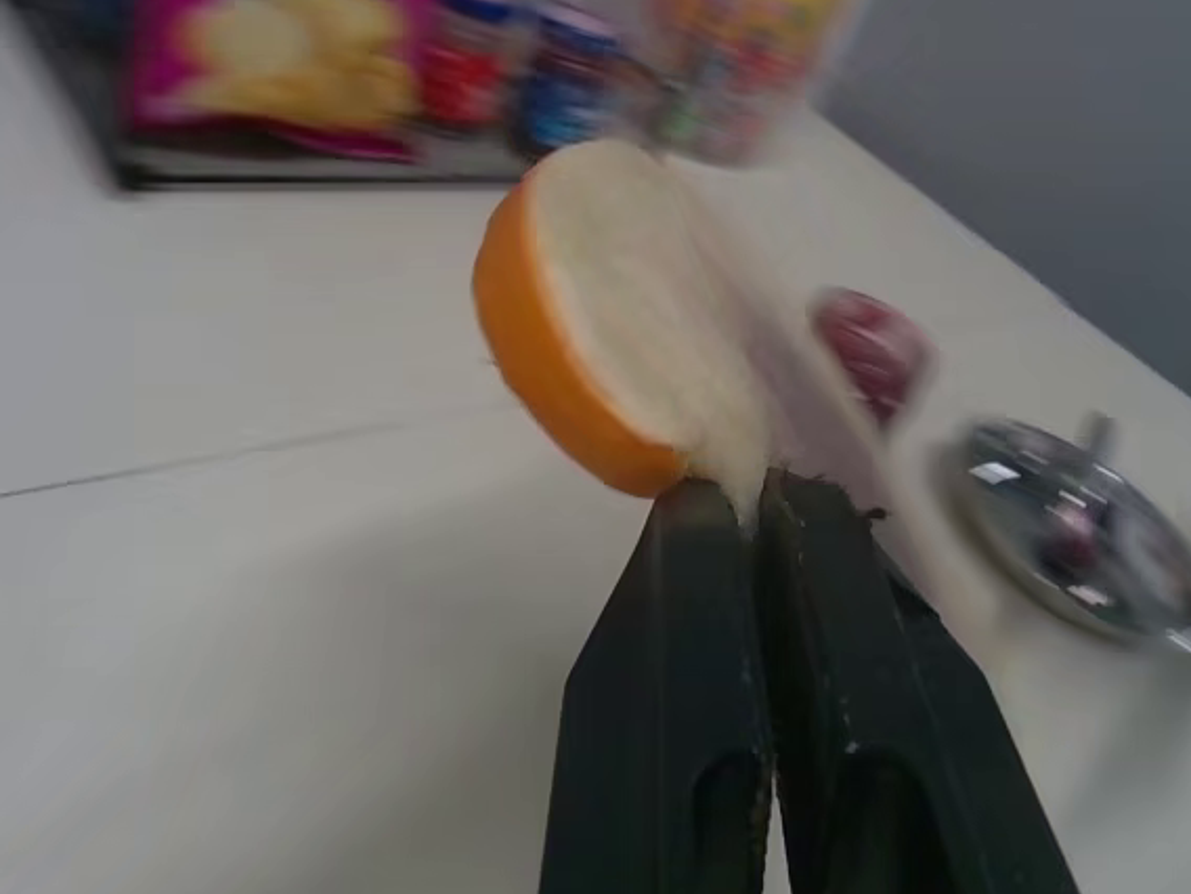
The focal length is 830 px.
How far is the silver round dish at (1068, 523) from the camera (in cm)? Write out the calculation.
Real size ≈ 13.4 cm
Endpoints: (1001, 418), (1144, 643)
Size in pixels = √((1144 − 1001)² + (643 − 418)²) = 267 px
Distance = focal length × real size / size in pixels = 830 × 13.4 / 267 = 41.7 cm
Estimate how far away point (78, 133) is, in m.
0.352
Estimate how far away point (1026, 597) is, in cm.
37.4
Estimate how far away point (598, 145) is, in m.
0.128
